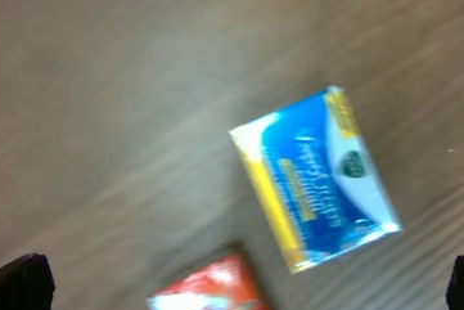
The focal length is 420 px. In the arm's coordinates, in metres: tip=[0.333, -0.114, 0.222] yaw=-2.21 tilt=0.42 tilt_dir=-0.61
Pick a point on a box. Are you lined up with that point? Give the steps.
Box: pixel (303, 152)
Spot straight below the gripper: (249, 168)
Offset right in the image ≈ 0.038 m
Offset up in the image ≈ 0.014 m
Image right, in the arm's axes = (cos(yaw), sin(yaw)) = (cos(-2.21), sin(-2.21)) = (-0.597, -0.803)
Image up, in the arm's axes = (-sin(yaw), cos(yaw)) = (0.803, -0.597)
Move = offset right × image right + offset up × image up = 0.038 × (-0.597, -0.803) + 0.014 × (0.803, -0.597) = (-0.011, -0.039) m
New position = tip + move = (0.333, -0.114) + (-0.011, -0.039) = (0.322, -0.153) m
Length of the move = √((-0.011)² + (-0.039)²) = 0.041 m
Lined up (within 0.02 m)? 0.041 ≥ 0.02, so no
